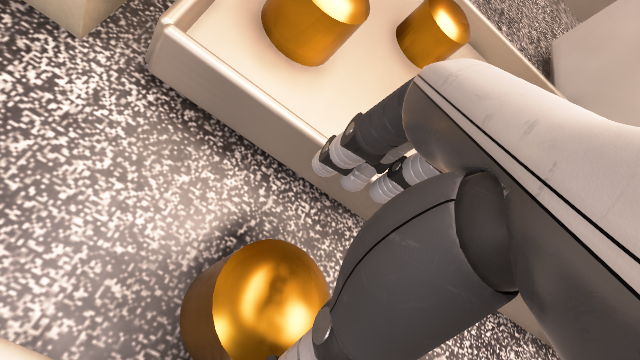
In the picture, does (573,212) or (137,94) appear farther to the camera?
(137,94)

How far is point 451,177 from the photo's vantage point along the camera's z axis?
107 mm

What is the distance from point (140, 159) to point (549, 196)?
276 millimetres

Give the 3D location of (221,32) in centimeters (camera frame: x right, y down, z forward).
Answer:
(-8.9, -13.4, 36.2)

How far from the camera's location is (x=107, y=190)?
0.272 metres

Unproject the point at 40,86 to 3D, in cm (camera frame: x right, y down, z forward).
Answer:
(-19.1, -6.4, 27.3)

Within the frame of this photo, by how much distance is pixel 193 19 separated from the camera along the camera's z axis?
334 mm

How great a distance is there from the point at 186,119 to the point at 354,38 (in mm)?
241

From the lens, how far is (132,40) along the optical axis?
32.5 centimetres

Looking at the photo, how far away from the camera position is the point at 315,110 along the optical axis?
1.286 ft

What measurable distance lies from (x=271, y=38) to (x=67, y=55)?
176mm

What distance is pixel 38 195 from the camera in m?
0.249

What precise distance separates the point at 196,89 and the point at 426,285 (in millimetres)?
266

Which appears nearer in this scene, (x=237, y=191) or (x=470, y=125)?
(x=470, y=125)

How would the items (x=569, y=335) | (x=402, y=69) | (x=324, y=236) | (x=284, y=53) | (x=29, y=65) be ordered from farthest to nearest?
(x=402, y=69) > (x=284, y=53) > (x=324, y=236) > (x=29, y=65) > (x=569, y=335)

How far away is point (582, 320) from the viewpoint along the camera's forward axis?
74mm

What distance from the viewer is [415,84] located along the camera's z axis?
16.0 cm

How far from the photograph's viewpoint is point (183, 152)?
313 millimetres

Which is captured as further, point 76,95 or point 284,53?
point 284,53

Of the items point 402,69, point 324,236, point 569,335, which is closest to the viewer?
point 569,335

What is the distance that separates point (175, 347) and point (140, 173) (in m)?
0.122

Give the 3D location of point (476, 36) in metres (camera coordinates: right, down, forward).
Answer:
(0.245, -0.225, 0.627)
